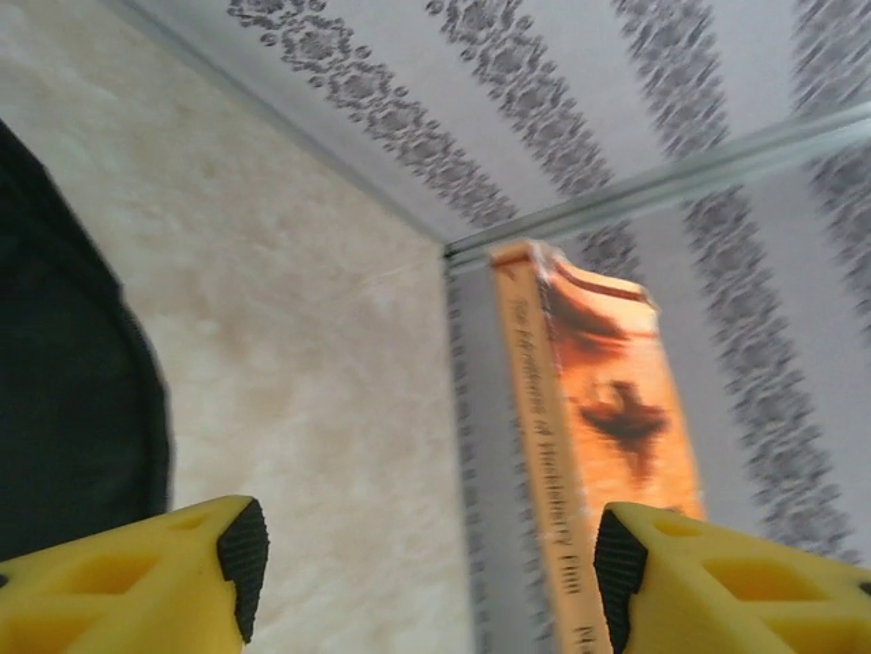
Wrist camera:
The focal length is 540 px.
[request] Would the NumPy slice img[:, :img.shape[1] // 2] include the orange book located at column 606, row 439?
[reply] no
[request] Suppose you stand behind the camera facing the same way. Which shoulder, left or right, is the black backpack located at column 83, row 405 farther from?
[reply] right
